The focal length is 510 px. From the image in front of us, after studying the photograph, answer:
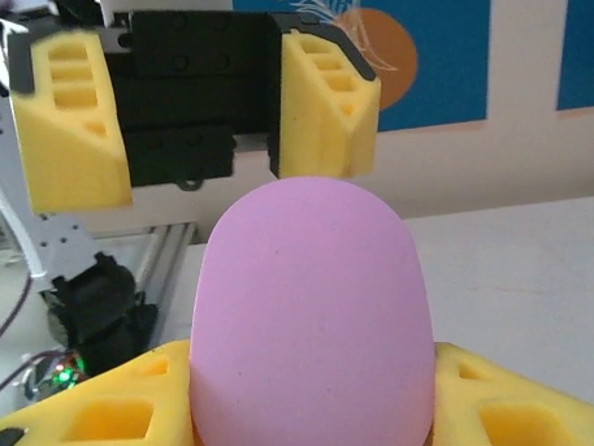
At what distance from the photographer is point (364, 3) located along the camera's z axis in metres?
0.689

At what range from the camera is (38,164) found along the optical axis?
0.134 m

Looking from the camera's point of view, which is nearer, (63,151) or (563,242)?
(63,151)

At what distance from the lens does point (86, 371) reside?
58.6cm

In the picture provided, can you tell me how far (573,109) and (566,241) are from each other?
21.9 cm

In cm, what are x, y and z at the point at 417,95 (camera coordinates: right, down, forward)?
(18.4, -19.4, 76.1)

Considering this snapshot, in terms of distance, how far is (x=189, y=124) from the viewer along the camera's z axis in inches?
7.70

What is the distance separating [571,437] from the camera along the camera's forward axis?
63mm

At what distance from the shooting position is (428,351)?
8.2 centimetres

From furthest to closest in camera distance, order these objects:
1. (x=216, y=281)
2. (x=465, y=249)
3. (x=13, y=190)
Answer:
(x=465, y=249)
(x=13, y=190)
(x=216, y=281)

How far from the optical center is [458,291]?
2.139ft

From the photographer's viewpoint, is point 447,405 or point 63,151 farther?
point 63,151

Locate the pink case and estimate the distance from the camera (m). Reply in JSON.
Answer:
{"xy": [312, 334], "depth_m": 0.081}

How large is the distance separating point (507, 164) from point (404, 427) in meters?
0.827

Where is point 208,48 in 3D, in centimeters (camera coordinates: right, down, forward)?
(-3.3, -6.6, 18.8)

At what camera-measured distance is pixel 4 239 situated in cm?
91.8

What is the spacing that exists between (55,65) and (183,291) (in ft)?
1.987

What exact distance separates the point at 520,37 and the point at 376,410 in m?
0.767
